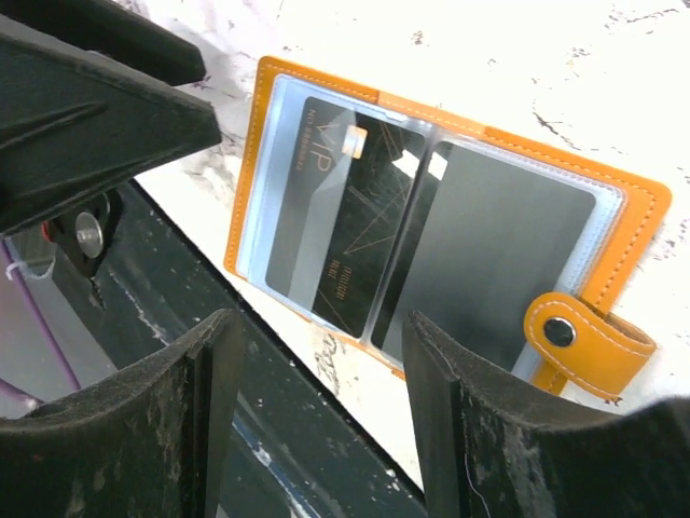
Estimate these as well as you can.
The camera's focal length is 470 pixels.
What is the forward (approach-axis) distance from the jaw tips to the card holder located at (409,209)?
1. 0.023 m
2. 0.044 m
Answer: 2.
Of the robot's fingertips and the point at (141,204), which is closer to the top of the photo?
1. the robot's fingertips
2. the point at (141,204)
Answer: 2.
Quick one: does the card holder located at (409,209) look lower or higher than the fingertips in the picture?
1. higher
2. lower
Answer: 1.
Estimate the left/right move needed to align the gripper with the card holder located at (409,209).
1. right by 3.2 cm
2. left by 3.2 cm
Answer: 1.
